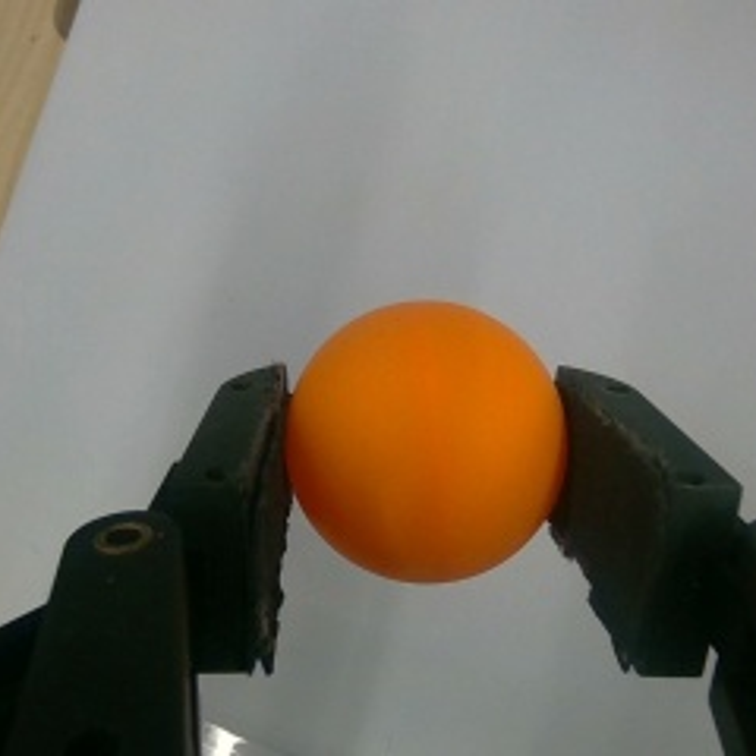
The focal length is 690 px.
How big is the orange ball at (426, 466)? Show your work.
True size ≈ 3.5 cm
Edge pixels: (426, 303), (426, 581)
Apparent size = 581 − 303 = 278 px
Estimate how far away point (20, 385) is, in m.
0.323
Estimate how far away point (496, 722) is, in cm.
23.9
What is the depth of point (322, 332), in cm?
28.6
